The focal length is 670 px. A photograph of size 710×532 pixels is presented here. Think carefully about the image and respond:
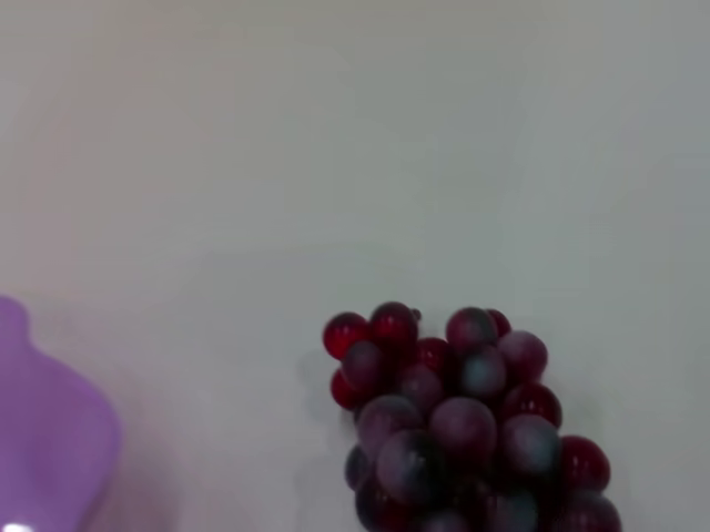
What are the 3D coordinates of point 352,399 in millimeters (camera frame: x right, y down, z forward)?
(-4, 47, 240)

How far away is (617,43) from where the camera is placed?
39.2cm

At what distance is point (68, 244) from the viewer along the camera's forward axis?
336mm

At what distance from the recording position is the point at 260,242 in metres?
0.32

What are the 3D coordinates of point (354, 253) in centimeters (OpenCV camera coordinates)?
(-0.4, -0.7, 31.0)

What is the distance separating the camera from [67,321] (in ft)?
0.99

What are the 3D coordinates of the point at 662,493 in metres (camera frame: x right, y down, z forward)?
(0.100, 0.076, 0.227)

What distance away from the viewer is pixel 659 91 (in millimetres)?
361

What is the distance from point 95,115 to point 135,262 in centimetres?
13.3

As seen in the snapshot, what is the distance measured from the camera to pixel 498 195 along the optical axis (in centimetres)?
32.4

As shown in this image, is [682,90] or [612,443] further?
[682,90]

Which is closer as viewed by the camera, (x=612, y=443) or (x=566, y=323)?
(x=612, y=443)

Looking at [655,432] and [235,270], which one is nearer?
[655,432]

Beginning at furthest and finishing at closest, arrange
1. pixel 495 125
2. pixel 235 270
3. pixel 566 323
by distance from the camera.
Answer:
pixel 495 125 → pixel 235 270 → pixel 566 323

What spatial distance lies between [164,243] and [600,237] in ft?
0.67

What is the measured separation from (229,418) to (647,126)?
250 mm

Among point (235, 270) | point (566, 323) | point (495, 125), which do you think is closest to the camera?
point (566, 323)

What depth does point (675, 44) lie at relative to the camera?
385 millimetres

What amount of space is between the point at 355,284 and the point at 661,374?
127 millimetres

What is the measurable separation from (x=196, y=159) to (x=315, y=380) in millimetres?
163

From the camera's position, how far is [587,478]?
0.20 meters

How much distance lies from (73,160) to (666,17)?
0.35 metres

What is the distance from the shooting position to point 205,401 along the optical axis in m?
0.27
